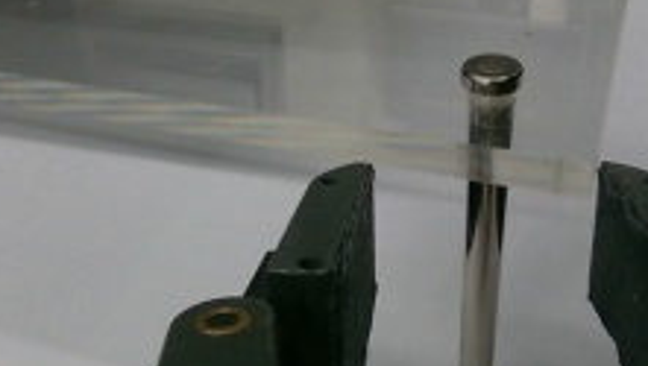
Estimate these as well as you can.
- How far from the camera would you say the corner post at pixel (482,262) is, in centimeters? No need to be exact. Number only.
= 9
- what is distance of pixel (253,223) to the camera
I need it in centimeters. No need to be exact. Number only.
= 16
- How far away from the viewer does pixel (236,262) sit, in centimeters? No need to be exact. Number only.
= 16
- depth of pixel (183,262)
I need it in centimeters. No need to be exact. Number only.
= 16
